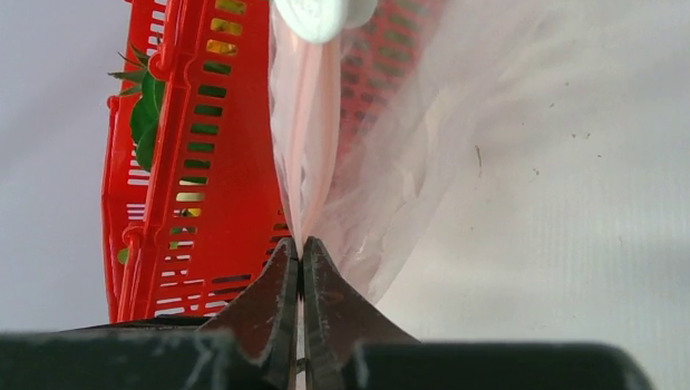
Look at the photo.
Taking depth into account, pixel <209, 117> and pixel <261, 10> are 89 millimeters apart.
Taking depth into account, pixel <187, 140> and pixel <370, 328> are 314 millimeters apart.
Taking depth into account, pixel <603, 132> and pixel <49, 56> are 866 millimeters apart.
The distance between the lens and pixel <73, 144> is 817 millimeters.
